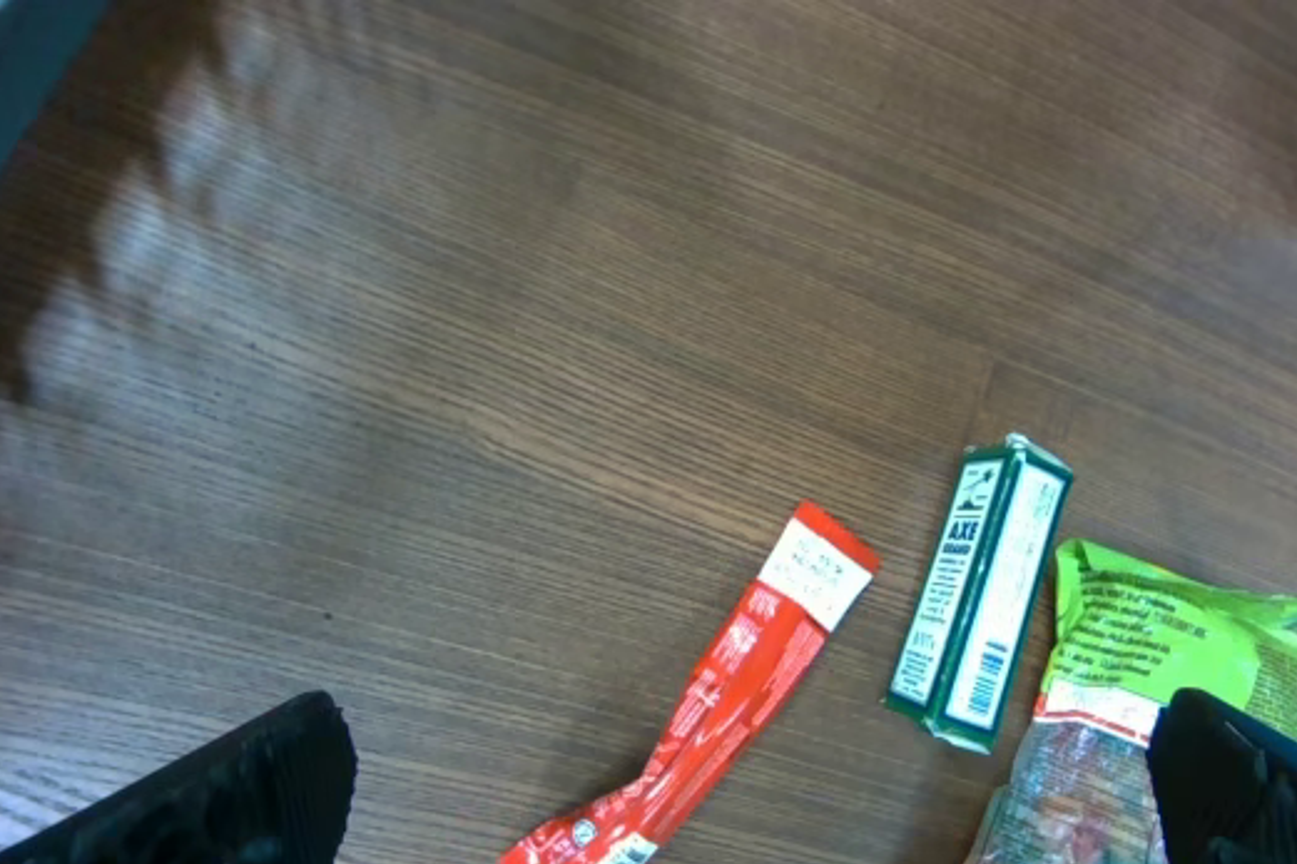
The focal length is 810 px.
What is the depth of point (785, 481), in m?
0.276
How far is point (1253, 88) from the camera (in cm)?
35.4
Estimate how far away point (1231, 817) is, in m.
0.080
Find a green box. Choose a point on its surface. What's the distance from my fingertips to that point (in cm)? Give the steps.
Where the fingertips would meet: pixel (748, 736), depth ≈ 9.5 cm
Green box: pixel (1006, 509), depth ≈ 25.8 cm
Ahead = object depth - fingertip depth = 25.8 - 9.5 = 16.3 cm
Right of the fingertips ≈ 8.1 cm
Down from the fingertips ≈ -1.5 cm
Total distance = √(ahead² + right² + down²) = √(16.3² + 8.1² + (-1.5)²) = 18.3 cm
